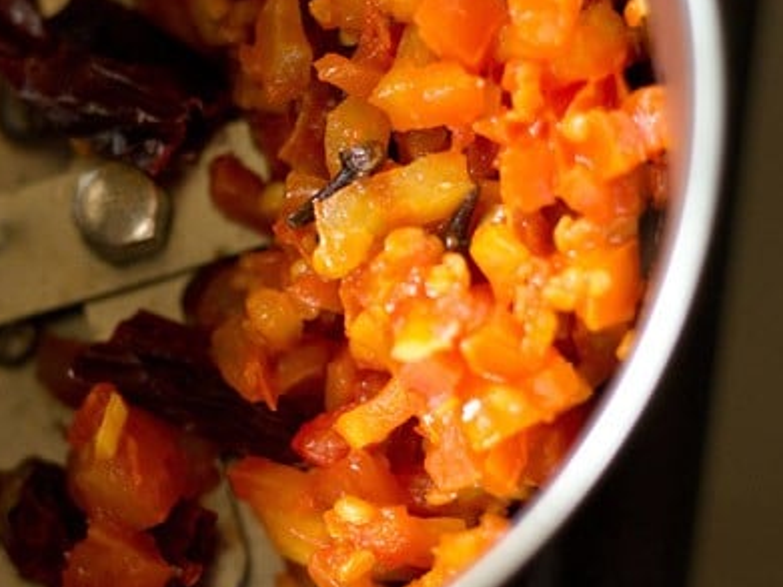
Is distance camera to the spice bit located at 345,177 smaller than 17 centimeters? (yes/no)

no

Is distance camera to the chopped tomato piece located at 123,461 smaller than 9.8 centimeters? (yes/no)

no

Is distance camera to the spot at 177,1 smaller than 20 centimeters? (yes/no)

no

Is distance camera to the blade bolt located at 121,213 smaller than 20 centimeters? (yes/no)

no

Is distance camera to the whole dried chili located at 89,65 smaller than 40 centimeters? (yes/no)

yes

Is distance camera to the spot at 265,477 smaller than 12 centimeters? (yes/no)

no

